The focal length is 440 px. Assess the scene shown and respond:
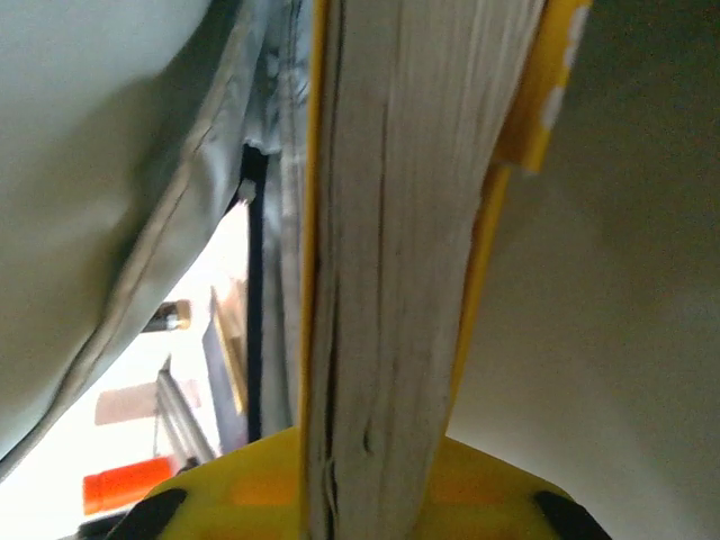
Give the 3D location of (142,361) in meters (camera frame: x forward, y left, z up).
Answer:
(0.701, 0.346, -0.140)

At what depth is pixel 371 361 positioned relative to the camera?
0.061 metres

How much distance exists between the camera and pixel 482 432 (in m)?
0.184

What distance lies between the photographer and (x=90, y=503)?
584 mm

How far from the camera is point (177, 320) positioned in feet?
1.809

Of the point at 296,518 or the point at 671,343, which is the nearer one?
the point at 296,518

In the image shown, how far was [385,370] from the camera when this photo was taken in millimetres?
61

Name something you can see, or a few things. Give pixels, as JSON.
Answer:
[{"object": "yellow book", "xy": [394, 225]}]

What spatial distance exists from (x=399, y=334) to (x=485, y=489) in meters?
0.030

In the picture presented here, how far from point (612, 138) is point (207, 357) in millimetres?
446

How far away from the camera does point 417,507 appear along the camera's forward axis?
0.059 meters

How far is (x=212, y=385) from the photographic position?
468 millimetres

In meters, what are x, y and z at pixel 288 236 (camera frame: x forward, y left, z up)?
(0.257, 0.041, 0.021)

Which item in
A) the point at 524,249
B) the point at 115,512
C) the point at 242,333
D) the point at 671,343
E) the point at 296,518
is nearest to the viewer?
the point at 296,518

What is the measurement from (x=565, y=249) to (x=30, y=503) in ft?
2.733

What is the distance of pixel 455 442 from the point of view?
0.079m

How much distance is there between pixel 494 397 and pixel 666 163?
0.335ft

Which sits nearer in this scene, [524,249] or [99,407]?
[524,249]
